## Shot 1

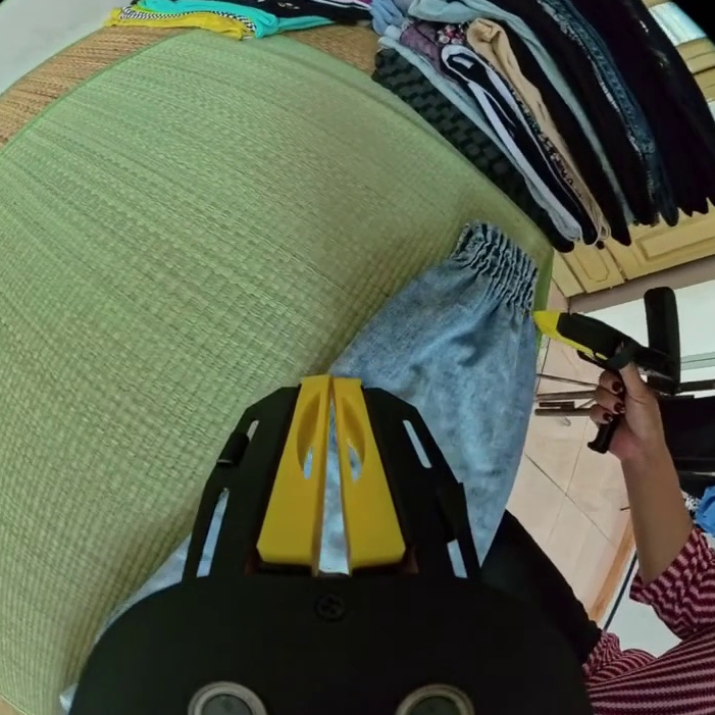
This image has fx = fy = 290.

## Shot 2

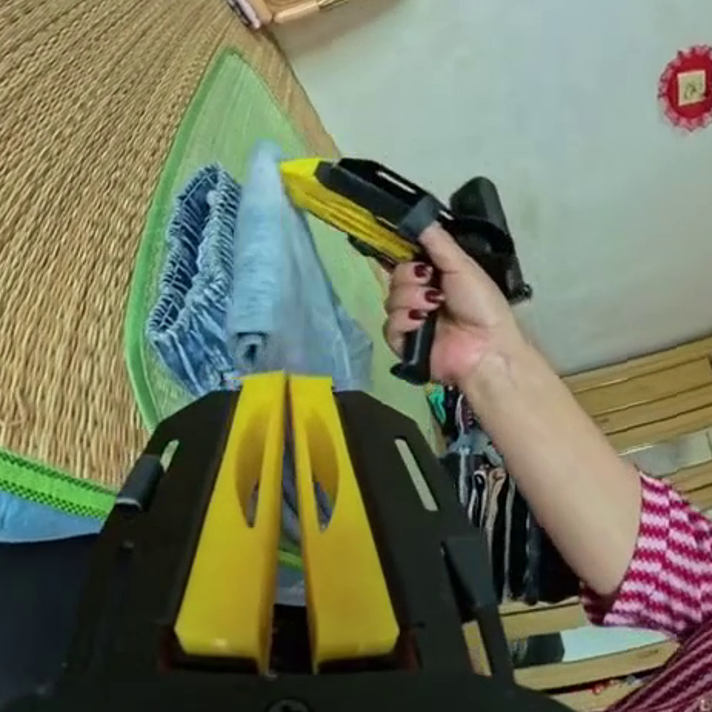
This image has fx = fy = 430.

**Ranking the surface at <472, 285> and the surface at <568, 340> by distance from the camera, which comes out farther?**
the surface at <568, 340>

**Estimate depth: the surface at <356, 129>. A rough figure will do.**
104 centimeters

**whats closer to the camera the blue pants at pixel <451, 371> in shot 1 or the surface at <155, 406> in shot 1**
the surface at <155, 406> in shot 1

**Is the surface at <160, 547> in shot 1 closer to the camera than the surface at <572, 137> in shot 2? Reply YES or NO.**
YES

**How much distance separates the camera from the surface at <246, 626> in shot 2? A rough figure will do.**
6 centimeters

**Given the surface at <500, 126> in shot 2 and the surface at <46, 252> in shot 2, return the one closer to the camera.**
the surface at <46, 252> in shot 2

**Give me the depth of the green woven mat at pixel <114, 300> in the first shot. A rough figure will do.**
17 centimeters

